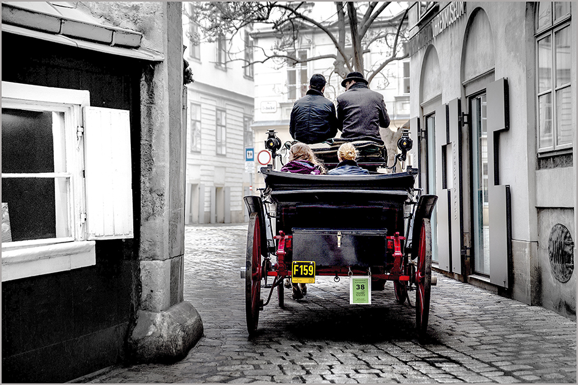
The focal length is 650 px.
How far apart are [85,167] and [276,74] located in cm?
2774

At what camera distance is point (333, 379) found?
509 cm

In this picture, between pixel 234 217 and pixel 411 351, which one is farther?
pixel 234 217

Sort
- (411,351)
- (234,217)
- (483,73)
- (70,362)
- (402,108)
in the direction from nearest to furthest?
(70,362) < (411,351) < (483,73) < (402,108) < (234,217)

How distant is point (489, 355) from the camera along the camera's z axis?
5816mm

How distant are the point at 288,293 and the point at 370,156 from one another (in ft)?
9.26

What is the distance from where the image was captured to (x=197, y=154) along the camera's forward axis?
3362 centimetres

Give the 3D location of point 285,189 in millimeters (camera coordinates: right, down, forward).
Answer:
(-30, -34, 6508)

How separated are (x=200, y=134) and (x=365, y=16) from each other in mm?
16353

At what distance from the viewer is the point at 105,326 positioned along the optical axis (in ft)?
17.6

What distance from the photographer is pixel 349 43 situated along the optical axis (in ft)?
97.0

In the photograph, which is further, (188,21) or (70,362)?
(188,21)

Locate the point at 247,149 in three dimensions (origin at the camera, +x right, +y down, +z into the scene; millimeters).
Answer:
(-1557, -1615, 24469)

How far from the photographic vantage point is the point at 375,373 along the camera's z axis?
527cm

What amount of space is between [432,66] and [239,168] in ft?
83.7

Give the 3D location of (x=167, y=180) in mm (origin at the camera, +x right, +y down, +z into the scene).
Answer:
(-1078, -106, 5789)

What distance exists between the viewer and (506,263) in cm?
881

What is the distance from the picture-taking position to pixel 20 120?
4723 millimetres

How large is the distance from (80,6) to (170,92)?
3.45 feet

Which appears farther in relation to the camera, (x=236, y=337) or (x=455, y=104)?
(x=455, y=104)

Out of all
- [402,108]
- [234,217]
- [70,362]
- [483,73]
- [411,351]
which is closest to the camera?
[70,362]

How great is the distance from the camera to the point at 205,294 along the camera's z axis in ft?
32.0

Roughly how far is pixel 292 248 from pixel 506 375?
220 centimetres
